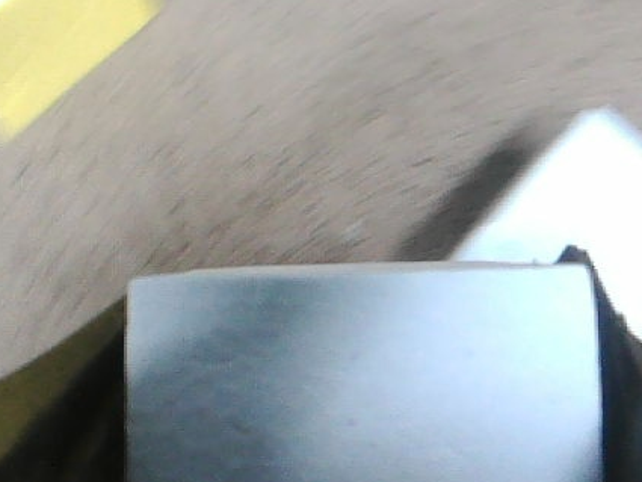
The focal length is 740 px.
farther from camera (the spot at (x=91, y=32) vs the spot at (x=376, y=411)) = spot at (x=91, y=32)
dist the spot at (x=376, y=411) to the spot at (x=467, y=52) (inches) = 8.0
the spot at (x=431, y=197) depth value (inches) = 9.9
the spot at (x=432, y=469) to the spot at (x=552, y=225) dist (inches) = 4.6
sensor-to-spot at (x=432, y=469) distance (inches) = 3.5
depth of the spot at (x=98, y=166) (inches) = 9.9
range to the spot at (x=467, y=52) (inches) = 10.4
